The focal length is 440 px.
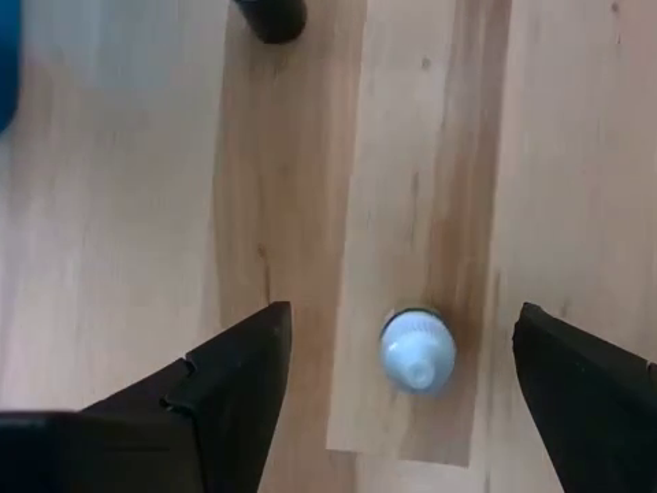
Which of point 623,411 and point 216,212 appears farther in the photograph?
point 216,212

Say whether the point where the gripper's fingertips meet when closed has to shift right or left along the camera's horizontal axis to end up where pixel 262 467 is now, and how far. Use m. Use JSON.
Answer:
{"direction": "left", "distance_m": 0.033}

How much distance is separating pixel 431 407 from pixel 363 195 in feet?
0.226

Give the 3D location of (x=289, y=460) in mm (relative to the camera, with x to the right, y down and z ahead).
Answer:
(-12, 68, 141)

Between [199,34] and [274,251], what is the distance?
0.074 meters

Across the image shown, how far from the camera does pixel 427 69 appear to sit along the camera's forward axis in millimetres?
135

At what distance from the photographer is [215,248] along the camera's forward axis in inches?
5.73

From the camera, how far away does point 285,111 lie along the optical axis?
14.2 cm

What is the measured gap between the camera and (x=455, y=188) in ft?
0.436

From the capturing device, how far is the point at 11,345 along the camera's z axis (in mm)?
157

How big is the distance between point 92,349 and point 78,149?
0.217ft

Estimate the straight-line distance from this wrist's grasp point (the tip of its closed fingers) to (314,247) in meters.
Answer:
0.045

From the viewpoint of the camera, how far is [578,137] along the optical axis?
12.7 centimetres

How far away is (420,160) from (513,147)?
0.093 ft

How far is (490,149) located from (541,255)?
0.036 meters

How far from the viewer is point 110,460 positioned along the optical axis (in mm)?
43

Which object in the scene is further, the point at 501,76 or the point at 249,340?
the point at 501,76

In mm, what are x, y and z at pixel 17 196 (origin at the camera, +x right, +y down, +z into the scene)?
(-103, -17, 157)

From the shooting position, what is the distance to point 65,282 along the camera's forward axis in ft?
0.506

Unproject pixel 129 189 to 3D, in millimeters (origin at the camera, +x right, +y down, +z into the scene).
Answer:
(-64, -18, 151)

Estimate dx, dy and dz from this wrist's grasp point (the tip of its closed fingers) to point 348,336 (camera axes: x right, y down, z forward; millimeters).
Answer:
(-14, 8, 30)

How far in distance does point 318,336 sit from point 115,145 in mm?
91

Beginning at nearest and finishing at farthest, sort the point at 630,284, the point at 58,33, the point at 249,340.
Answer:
the point at 249,340
the point at 630,284
the point at 58,33

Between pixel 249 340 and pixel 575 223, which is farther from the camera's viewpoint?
pixel 575 223

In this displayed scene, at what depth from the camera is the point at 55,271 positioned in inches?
6.09

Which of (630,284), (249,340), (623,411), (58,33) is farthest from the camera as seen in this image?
(58,33)

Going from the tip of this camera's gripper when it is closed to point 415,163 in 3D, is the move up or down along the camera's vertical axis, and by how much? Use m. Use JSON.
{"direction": "up", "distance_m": 0.046}
